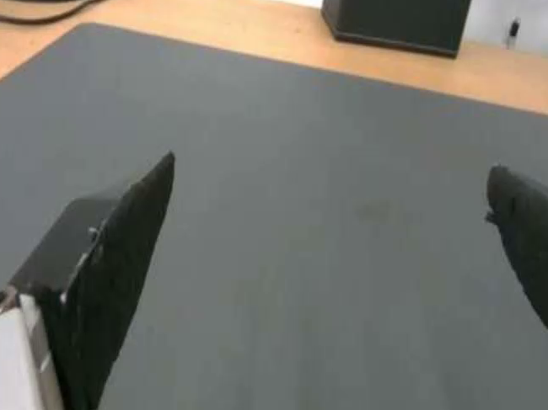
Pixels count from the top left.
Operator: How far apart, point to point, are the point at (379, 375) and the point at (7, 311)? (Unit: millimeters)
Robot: Just about 177 mm.
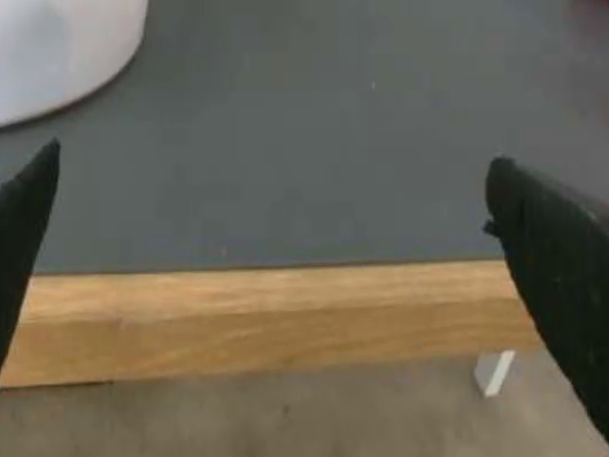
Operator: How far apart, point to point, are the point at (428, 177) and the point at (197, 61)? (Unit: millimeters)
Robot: Just about 126 mm.
